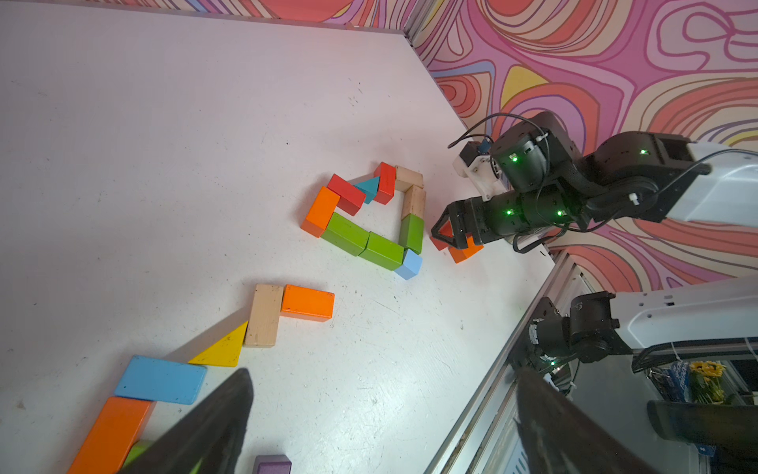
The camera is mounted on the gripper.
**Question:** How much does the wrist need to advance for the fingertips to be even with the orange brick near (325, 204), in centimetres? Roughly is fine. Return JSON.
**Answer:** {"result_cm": 29}

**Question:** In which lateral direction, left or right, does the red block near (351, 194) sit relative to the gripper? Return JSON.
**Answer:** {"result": "left"}

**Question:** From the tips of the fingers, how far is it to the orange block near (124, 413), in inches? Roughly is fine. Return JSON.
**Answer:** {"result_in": 10}

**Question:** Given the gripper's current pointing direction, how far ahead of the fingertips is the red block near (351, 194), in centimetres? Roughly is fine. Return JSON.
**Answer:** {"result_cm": 32}

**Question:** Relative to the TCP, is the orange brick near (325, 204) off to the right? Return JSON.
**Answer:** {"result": false}

